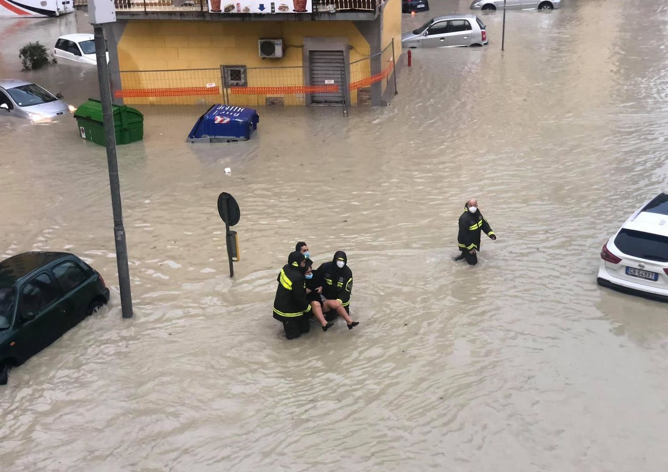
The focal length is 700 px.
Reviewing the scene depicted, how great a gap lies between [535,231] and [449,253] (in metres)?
1.84

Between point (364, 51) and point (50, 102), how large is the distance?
948 centimetres

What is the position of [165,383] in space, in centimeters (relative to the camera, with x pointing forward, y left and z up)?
(905, 216, -190)

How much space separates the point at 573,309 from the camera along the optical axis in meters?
10.4

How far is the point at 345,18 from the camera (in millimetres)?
19297

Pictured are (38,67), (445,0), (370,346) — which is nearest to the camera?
(370,346)

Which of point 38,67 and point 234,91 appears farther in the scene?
point 38,67

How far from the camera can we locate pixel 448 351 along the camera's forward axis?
9461mm

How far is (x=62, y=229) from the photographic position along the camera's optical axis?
13484 millimetres

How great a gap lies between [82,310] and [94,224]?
3.71 metres

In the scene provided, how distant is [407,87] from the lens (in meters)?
22.9

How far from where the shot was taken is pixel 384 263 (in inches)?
470

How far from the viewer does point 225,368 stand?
9.37 meters

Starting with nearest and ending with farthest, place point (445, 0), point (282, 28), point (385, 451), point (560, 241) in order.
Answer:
point (385, 451)
point (560, 241)
point (282, 28)
point (445, 0)

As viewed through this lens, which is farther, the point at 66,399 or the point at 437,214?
the point at 437,214

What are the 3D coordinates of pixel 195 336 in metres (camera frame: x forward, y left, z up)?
(10.08, 1.98, -1.44)

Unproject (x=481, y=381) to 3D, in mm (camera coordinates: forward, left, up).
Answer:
(8789, -1844, -1816)

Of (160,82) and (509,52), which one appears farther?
(509,52)

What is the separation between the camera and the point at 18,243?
12.9 metres

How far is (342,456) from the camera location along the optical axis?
764cm

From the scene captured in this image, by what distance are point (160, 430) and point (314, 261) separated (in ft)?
14.8

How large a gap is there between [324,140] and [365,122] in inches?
74.9

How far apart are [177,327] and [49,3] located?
2948cm
